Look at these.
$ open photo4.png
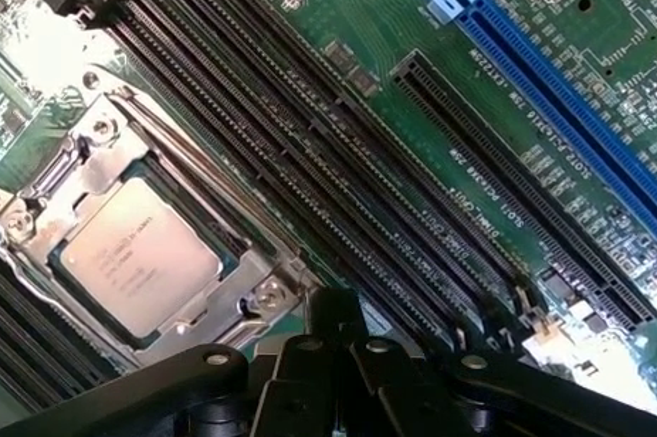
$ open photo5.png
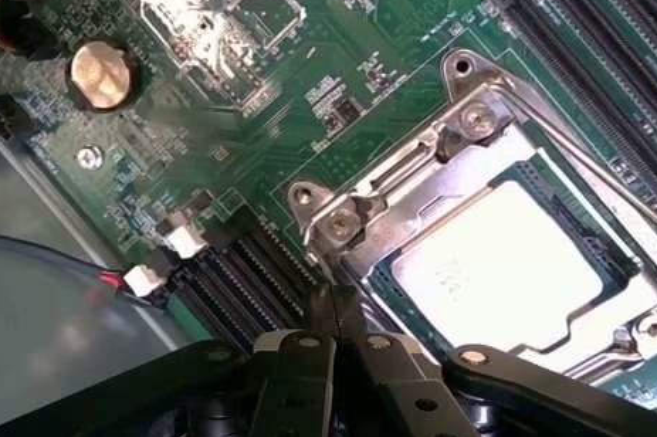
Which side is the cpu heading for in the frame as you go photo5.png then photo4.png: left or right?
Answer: left
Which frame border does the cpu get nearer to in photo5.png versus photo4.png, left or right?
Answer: right
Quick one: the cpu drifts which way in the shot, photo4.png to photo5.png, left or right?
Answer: right
